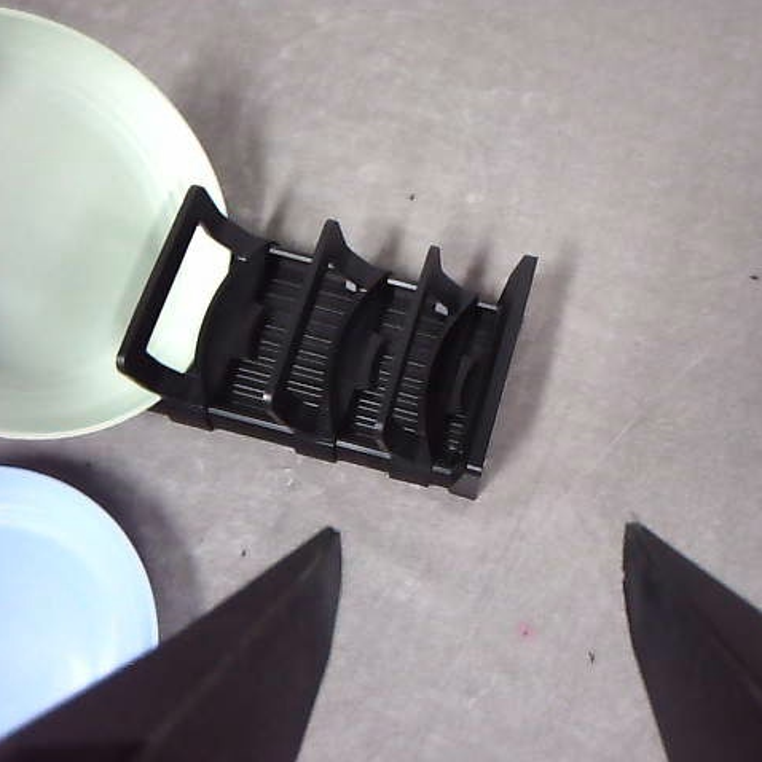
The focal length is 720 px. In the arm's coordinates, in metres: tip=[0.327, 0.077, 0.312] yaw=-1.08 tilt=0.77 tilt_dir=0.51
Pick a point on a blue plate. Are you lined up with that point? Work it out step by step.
Blue plate: pixel (56, 598)
Going straight down, the gripper lands at: (485, 636)
Gap right in the image ≈ -0.222 m
Gap up in the image ≈ 0.014 m
Image right, in the arm's axes = (cos(yaw), sin(yaw)) = (cos(-1.08), sin(-1.08)) = (0.471, -0.882)
Image up, in the arm's axes = (-sin(yaw), cos(yaw)) = (0.882, 0.471)
Move = gap right × image right + gap up × image up = -0.222 × (0.471, -0.882) + 0.014 × (0.882, 0.471) = (-0.092, 0.202) m
New position = tip + move = (0.327, 0.077) + (-0.092, 0.202) = (0.235, 0.279) m
Length of the move = √((-0.092)² + 0.202²) = 0.222 m
Lined up (within 0.02 m)? 0.222 ≥ 0.02, so no
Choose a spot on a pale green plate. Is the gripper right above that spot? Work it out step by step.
Pale green plate: pixel (80, 160)
Going straight down, the gripper lands at: (485, 636)
Gap right in the image ≈ -0.216 m
Gap up in the image ≈ 0.229 m
Image right, in the arm's axes = (cos(yaw), sin(yaw)) = (cos(-1.08), sin(-1.08)) = (0.471, -0.882)
Image up, in the arm's axes = (-sin(yaw), cos(yaw)) = (0.882, 0.471)
Move = gap right × image right + gap up × image up = -0.216 × (0.471, -0.882) + 0.229 × (0.882, 0.471) = (0.100, 0.298) m
New position = tip + move = (0.327, 0.077) + (0.100, 0.298) = (0.427, 0.375) m
Length of the move = √(0.100² + 0.298²) = 0.314 m
Lined up (within 0.02 m)? 0.314 ≥ 0.02, so no
